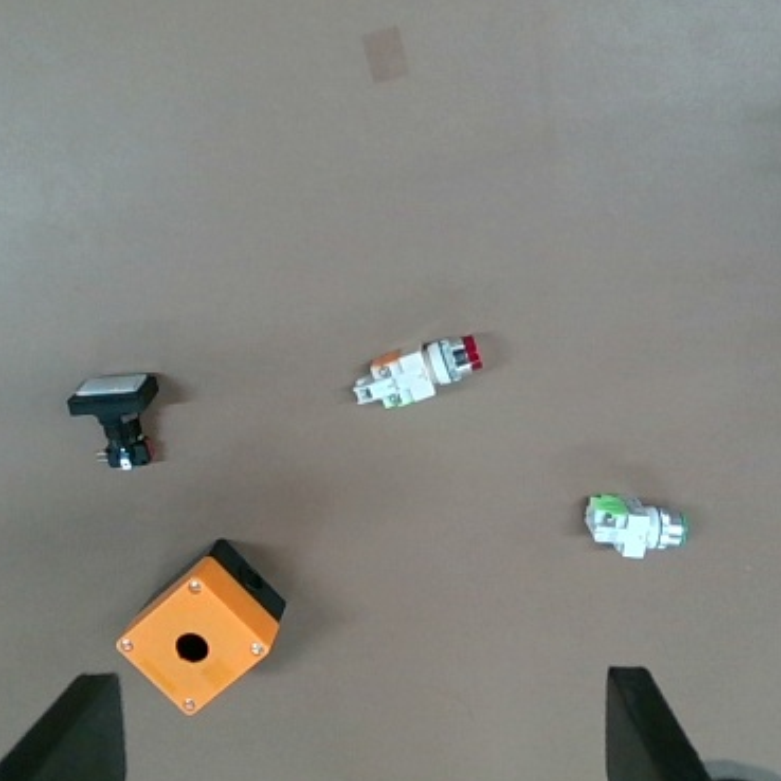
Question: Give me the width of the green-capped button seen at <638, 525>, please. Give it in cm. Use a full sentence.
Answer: The estimated width of the green-capped button seen at <638, 525> is 4 cm.

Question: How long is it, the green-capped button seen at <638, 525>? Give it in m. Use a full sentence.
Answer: The object referred to as the green-capped button seen at <638, 525> is roughly 0.07 m long.

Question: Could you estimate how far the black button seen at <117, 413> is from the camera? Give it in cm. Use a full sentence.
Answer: The z-distance from the camera to the black button seen at <117, 413> is 53 cm.

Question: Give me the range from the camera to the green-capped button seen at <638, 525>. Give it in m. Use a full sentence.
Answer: In this image, the depth of the green-capped button seen at <638, 525> is roughly 0.54 m.

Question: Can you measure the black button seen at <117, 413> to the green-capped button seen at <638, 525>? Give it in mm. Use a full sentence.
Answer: The black button seen at <117, 413> and the green-capped button seen at <638, 525> sit about 348 mm from each other.

